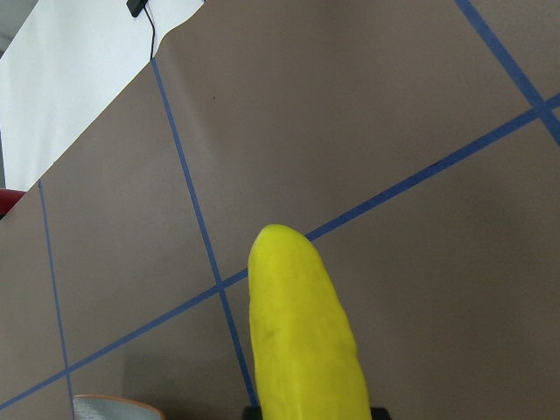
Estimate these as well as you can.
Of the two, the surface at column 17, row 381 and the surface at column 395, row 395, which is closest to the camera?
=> surface at column 395, row 395
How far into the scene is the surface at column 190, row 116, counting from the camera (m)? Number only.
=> 0.600
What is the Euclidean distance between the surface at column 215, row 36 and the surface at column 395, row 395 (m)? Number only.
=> 0.516
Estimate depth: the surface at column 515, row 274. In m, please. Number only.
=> 0.341
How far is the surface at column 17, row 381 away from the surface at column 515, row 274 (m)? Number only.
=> 0.939
